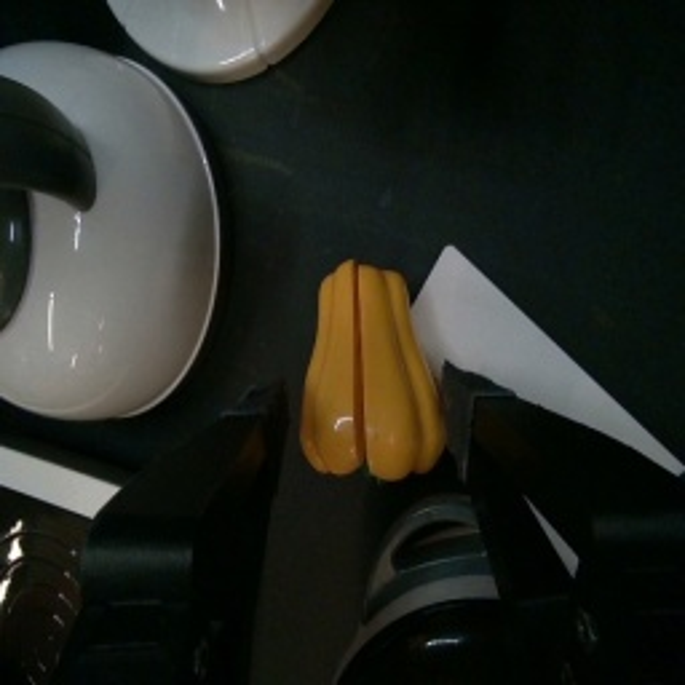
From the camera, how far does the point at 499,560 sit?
0.108m

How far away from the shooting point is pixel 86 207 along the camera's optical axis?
14.2cm

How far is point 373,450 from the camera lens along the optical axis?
140mm

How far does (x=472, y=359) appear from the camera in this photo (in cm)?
16.8

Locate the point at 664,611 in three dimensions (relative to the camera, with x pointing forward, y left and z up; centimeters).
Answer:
(6.7, -5.2, -3.2)

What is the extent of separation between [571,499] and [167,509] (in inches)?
2.89

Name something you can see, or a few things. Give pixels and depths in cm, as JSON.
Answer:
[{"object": "squash", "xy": [375, 375], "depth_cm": 14.4}]

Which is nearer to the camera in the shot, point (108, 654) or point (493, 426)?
point (108, 654)

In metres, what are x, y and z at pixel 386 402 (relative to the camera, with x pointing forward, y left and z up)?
(0.141, -0.015, -0.015)

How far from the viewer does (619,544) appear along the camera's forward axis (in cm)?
7.1

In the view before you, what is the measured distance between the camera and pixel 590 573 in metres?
0.071

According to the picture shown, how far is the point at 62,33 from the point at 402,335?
20.9 centimetres

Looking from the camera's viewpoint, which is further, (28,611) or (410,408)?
(28,611)

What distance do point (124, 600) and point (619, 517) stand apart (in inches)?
3.35

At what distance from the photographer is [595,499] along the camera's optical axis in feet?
0.239

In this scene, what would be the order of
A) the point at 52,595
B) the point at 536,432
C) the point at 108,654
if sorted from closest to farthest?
1. the point at 108,654
2. the point at 536,432
3. the point at 52,595

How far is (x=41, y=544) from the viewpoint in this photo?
204mm
